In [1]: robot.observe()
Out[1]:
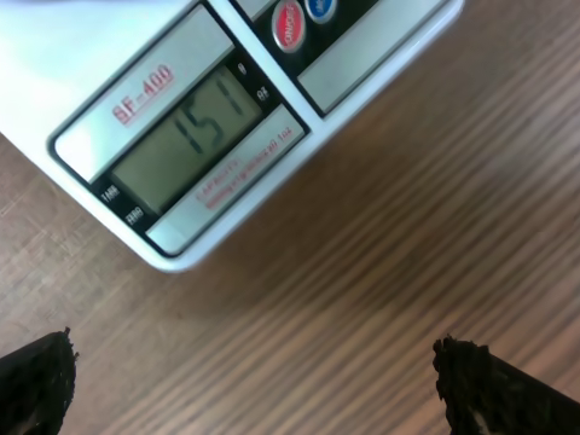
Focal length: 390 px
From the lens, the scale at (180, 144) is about 127 mm away.
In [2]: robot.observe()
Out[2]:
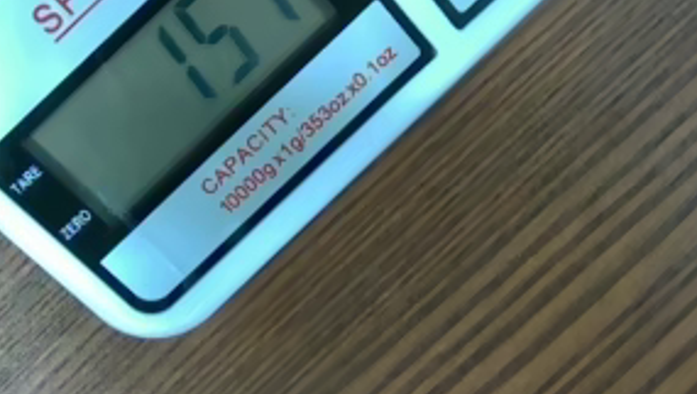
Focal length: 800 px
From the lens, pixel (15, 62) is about 124 mm away.
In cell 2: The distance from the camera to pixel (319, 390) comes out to 161 mm.
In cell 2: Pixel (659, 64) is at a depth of 163 mm.
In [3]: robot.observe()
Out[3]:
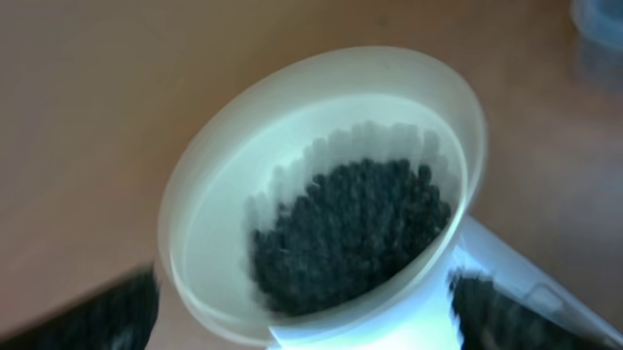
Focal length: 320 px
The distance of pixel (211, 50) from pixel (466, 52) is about 301 mm.
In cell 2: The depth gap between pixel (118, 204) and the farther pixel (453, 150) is 27 mm.
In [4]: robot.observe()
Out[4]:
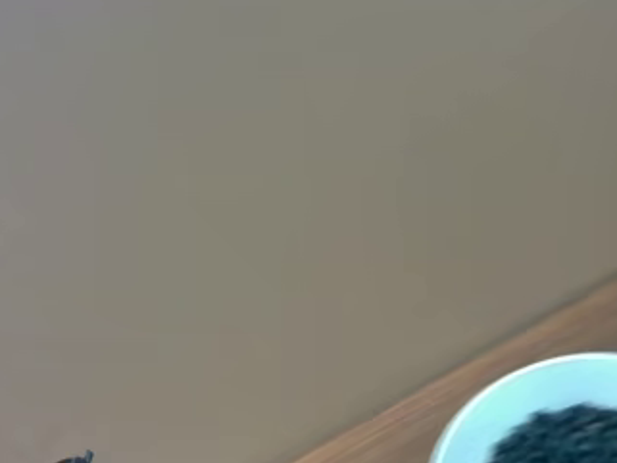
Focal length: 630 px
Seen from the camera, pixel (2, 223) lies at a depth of 376 mm.
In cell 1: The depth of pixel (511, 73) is 168 mm.
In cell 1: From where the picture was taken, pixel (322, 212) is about 162 mm away.
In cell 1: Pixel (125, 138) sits 122 mm from the camera.
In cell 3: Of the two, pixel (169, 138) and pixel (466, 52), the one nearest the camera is pixel (466, 52).
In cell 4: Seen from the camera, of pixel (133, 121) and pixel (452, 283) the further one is pixel (452, 283).
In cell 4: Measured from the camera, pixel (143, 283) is 410 mm away.
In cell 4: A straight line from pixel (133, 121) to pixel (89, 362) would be 157 mm long.
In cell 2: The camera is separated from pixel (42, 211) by 129 mm.
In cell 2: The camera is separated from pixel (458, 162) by 159 mm.
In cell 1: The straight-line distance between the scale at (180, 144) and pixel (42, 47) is 48 mm.
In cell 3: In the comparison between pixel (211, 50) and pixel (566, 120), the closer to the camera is pixel (566, 120).
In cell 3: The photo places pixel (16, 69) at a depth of 299 mm.
